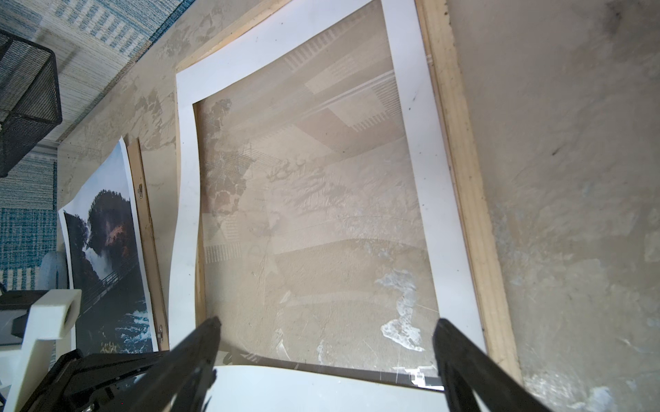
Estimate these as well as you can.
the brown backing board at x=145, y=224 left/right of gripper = left
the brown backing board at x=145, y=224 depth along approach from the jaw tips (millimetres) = 257
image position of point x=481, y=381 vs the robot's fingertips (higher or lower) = lower
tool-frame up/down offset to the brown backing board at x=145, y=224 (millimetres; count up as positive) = -106
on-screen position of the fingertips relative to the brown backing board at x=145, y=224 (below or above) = below
